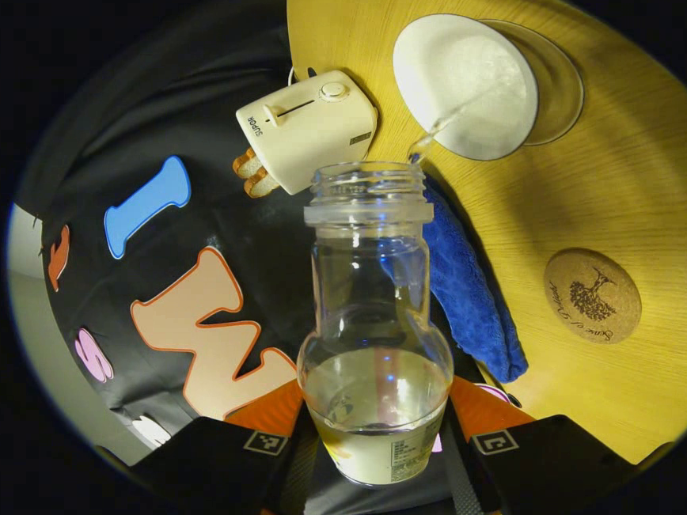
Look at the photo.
- Okay, how far behind the spot at (567,255) does the spot at (500,192) sit?
- The spot at (500,192) is 3 cm farther back.
- The spot at (326,260) — depth?
- It's 8 cm away.
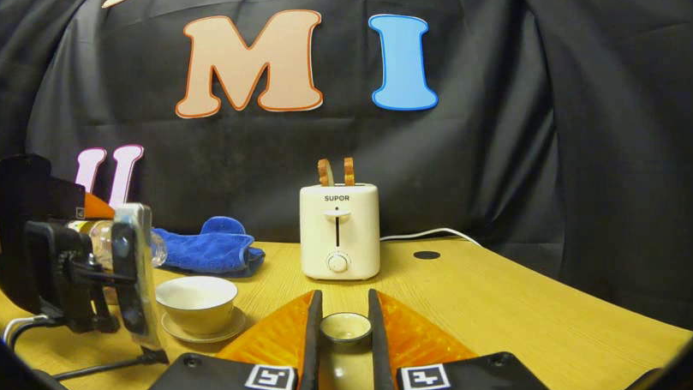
- The spot at (247,77) — depth?
- It's 60 cm away.
